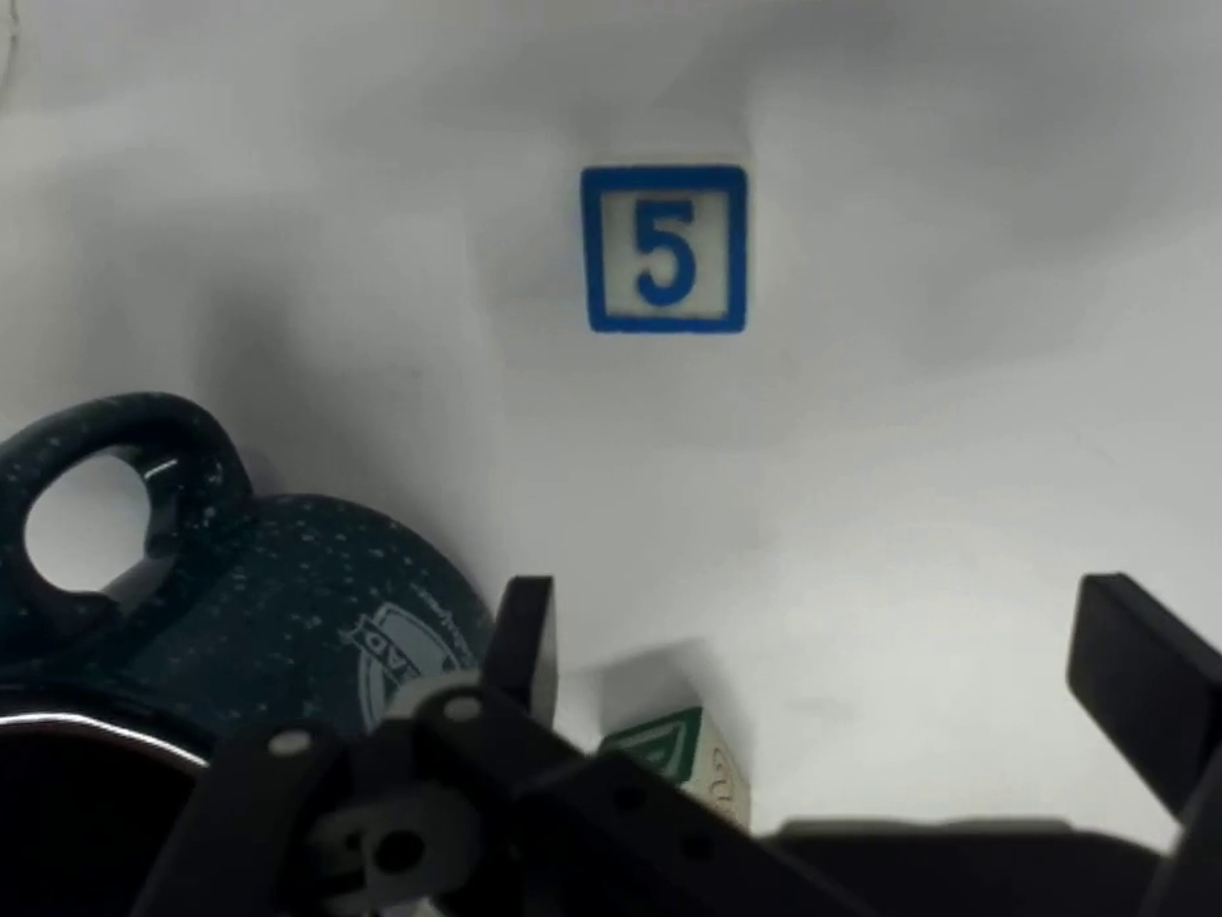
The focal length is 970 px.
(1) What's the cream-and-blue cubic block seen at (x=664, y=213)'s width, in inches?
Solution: 1.1
